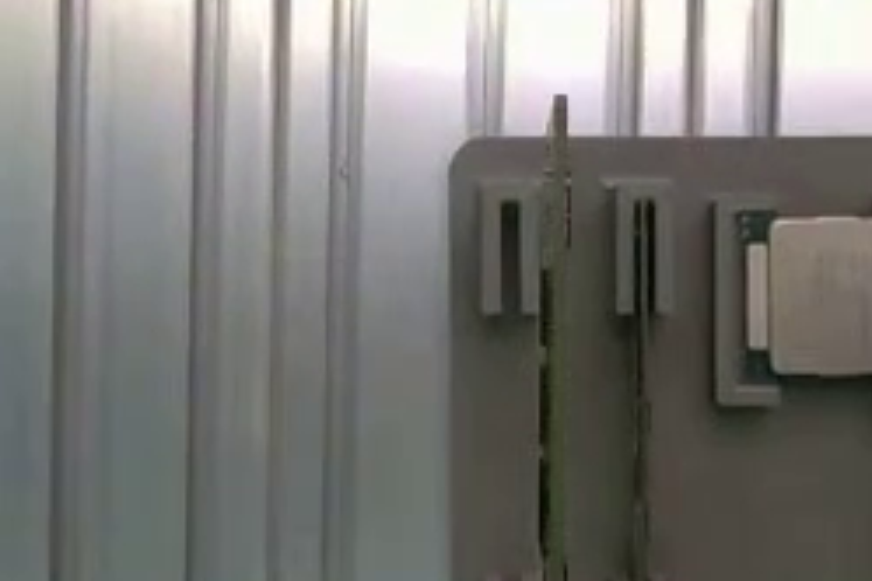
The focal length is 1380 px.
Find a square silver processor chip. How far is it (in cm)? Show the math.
Position in the image: (842, 264)
Opposite edges: (838, 218), (838, 376)
Size in the image = 376 − 218 = 158 px
Physical size ≈ 4.3 cm
Depth = focal length × physical size ÷ size in the image = 1380 × 4.3 ÷ 158 = 37.6 cm
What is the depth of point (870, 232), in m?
0.377
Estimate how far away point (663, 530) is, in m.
0.391
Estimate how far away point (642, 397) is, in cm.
38.6
